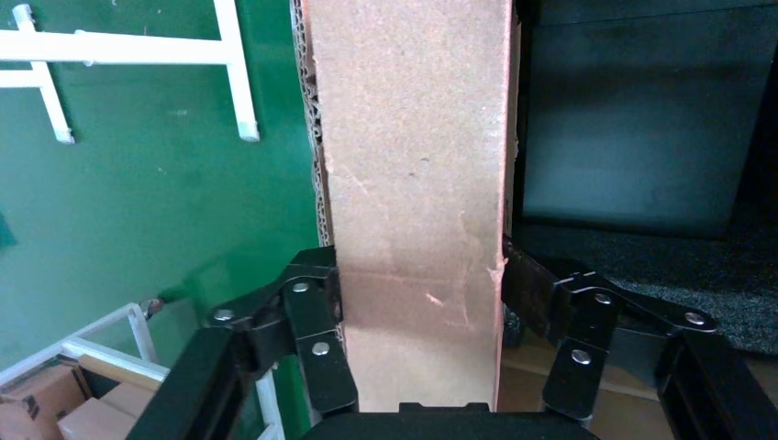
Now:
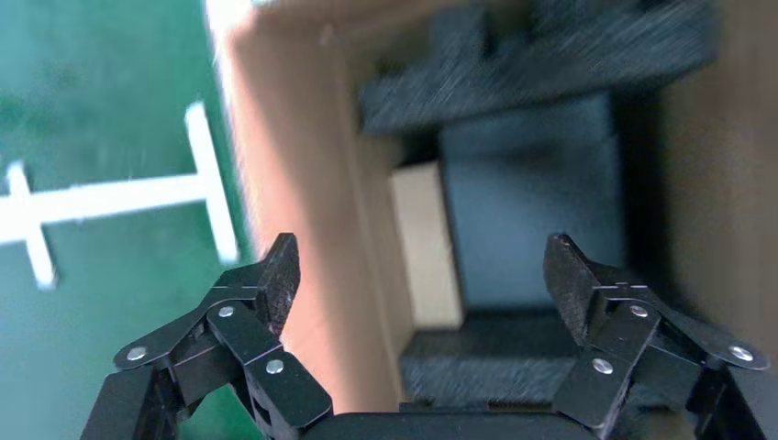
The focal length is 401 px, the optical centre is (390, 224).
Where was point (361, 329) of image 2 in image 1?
hidden
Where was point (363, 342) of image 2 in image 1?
hidden
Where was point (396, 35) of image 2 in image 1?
out of view
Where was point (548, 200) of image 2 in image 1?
[664, 87]
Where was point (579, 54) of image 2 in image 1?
out of view
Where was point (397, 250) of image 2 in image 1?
hidden
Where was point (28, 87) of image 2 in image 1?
out of view
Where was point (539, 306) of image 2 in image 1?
[612, 220]
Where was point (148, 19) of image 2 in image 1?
out of view
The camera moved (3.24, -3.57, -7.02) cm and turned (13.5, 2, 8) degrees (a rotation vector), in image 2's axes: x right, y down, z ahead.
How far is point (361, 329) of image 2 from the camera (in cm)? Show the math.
Same point in image 1: hidden, so can't triangulate
Depth by eye ≈ 36.3 cm
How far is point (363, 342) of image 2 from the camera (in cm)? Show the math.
Same point in image 1: hidden, so can't triangulate
Depth by eye ≈ 36.6 cm
